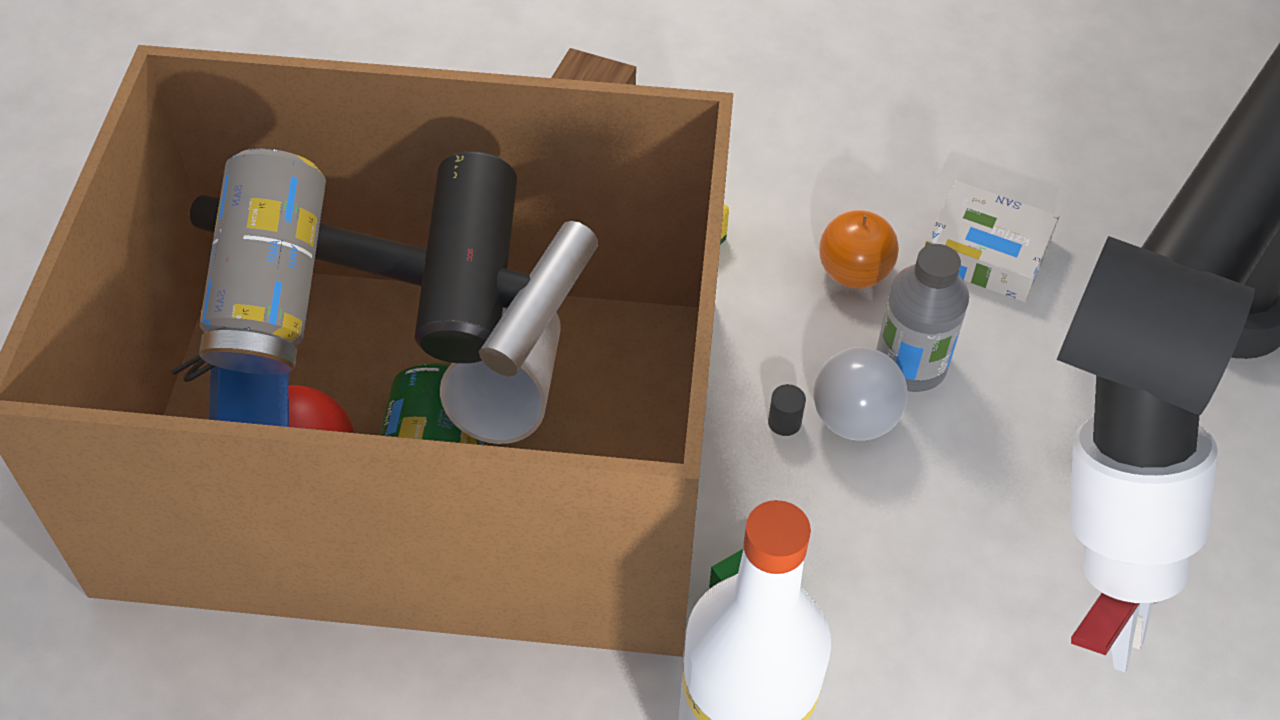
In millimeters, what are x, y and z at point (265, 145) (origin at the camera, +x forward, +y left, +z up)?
(1043, 265, 152)

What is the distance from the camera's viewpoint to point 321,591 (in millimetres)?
946

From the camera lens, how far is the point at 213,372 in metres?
0.96

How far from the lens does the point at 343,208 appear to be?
1089 mm

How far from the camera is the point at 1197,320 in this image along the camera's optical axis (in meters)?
0.72

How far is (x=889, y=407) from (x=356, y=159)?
414 mm

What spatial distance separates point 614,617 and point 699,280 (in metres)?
0.29

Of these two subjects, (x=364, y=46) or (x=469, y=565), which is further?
(x=364, y=46)

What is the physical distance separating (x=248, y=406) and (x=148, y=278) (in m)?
0.15

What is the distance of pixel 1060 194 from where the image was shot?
1.22 metres

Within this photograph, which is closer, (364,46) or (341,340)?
(341,340)

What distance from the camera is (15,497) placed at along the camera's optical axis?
1.03 metres

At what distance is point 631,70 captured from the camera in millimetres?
1244

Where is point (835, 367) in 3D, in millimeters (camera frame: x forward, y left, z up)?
(1038, -137, -5)

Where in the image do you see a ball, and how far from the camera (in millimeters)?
(860, 393), 1023 millimeters

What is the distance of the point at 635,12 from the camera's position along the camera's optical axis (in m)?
1.35

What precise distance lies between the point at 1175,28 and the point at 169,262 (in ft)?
2.97

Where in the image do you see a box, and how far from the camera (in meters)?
[994, 238], 1.151 meters

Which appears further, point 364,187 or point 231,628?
point 364,187
